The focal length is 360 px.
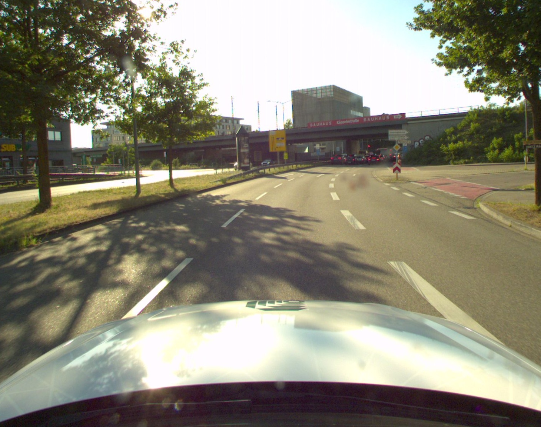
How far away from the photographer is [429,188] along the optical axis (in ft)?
62.1

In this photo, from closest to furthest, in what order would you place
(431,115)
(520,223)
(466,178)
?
(520,223)
(466,178)
(431,115)

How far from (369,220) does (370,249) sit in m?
3.19

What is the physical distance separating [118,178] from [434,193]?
26.6m

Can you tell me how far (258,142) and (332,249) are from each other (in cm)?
7129

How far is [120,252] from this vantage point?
255 inches

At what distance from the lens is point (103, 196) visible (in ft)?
50.8

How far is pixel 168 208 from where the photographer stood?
12.3 m

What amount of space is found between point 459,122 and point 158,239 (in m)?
54.6

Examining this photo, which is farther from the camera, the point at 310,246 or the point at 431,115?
the point at 431,115

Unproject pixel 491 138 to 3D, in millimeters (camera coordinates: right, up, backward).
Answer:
(27124, 9169, -43414)

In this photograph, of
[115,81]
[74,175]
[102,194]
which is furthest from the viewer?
[74,175]

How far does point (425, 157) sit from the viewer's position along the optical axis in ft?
154

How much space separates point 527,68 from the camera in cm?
819

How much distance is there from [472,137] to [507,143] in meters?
4.11

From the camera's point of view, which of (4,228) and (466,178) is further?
(466,178)

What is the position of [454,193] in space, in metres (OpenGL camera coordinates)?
(8.39, 0.94, -16.41)

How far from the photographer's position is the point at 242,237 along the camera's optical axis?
7.61m

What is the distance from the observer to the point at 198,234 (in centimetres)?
788

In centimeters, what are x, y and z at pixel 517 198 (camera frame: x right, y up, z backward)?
(954, 61, -1394)

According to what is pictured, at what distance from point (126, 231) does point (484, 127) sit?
164 ft

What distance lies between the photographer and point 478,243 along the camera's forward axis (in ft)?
22.7

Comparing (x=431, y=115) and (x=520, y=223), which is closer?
(x=520, y=223)
